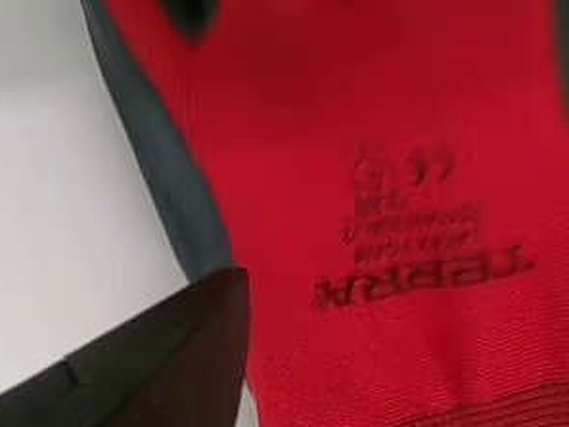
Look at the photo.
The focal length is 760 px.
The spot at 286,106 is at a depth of 17 centimetres.
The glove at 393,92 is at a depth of 17 centimetres.
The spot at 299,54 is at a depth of 17 centimetres.
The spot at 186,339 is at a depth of 8 centimetres.
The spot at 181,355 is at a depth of 8 centimetres.
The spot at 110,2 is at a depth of 17 centimetres.
